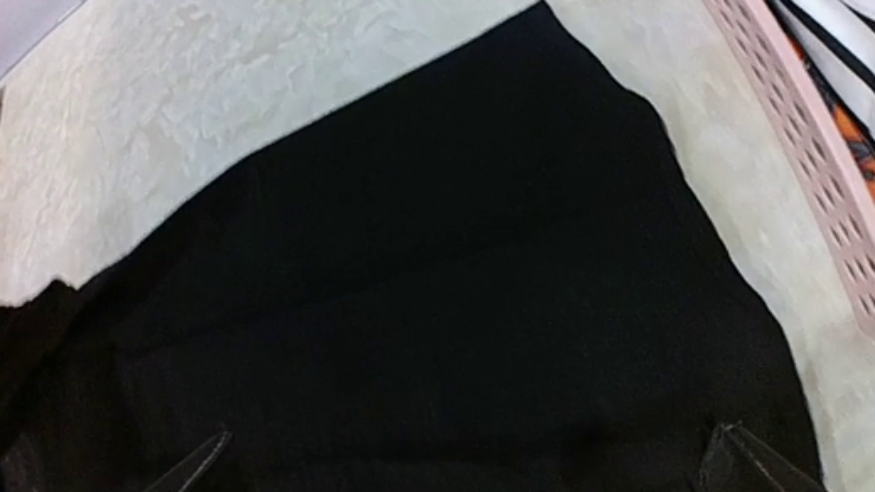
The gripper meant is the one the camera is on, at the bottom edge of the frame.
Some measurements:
### left or right of the jaws: the pink perforated basket at (847,199)
right

### remaining fingertip advance to the black cloth at (469,326), in centimeters? Digits only.
14.1

### How far must you still advance to be level with the pink perforated basket at (847,199), in centimeters? Digits only.
7.1

